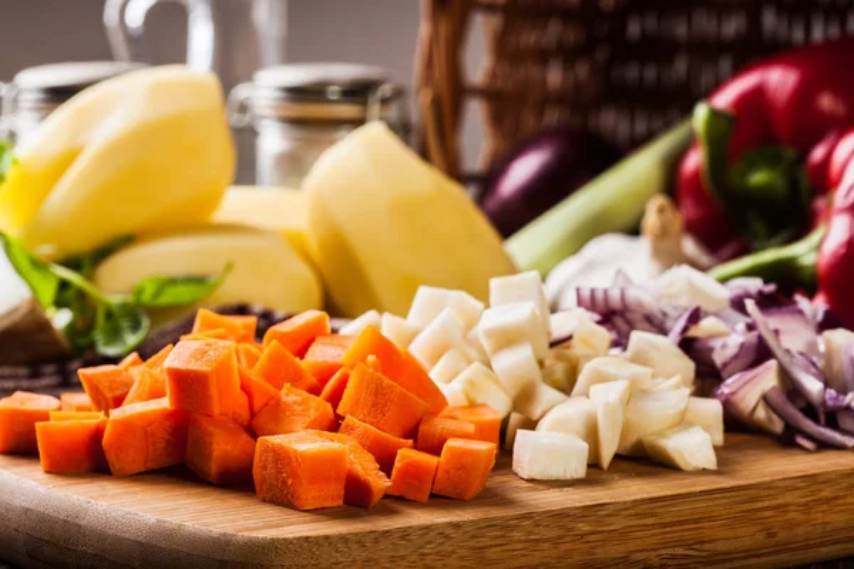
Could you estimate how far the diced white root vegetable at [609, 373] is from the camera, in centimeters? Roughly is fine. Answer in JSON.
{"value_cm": 53}
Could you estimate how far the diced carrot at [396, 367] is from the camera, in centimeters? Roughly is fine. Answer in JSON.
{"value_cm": 51}
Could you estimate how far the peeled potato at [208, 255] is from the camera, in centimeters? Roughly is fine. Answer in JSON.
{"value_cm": 66}
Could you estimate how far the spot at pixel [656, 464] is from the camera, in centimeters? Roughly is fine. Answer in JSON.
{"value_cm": 52}
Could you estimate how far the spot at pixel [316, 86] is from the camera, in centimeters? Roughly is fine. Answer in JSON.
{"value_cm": 78}
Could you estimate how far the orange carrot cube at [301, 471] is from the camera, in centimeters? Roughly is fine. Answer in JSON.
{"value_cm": 47}
